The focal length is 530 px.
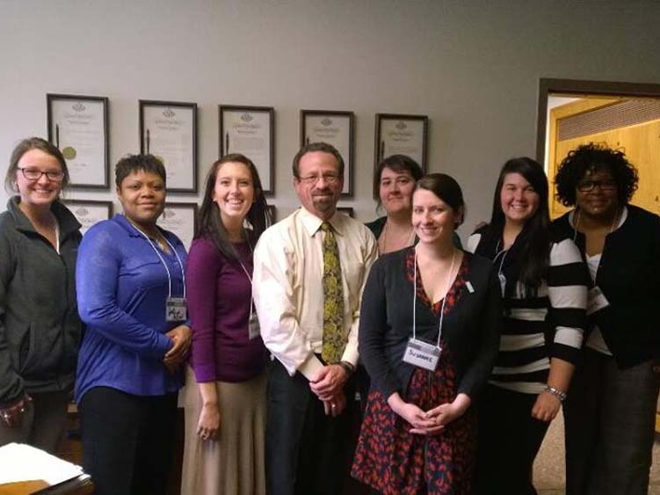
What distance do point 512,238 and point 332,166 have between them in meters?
0.65

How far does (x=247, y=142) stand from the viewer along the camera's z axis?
9.02ft

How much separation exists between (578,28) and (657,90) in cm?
58

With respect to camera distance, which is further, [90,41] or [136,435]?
[90,41]

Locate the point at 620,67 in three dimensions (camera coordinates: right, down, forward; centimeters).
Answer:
(164, -102, 294)

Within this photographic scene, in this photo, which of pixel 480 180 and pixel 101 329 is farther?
pixel 480 180

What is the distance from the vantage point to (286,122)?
2769mm

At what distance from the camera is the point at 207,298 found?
169 cm

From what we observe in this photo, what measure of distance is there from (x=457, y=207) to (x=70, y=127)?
202 cm

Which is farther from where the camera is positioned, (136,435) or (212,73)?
(212,73)

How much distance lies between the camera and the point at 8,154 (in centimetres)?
265

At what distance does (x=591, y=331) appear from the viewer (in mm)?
1857

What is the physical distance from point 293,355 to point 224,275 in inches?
13.6

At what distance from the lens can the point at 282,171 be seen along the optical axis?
2.81 m

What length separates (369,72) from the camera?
280cm

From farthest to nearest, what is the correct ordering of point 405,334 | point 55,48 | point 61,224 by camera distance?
point 55,48, point 61,224, point 405,334

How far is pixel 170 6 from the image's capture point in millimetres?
2650

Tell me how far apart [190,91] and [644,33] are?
8.29 feet

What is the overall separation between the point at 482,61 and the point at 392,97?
1.79 ft

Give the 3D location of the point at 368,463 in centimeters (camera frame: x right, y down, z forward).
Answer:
(12, 65, 160)

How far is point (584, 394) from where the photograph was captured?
1.88m

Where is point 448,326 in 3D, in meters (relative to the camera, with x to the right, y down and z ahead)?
(0.34, 0.23, 1.50)

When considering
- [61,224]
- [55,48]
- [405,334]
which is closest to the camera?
[405,334]
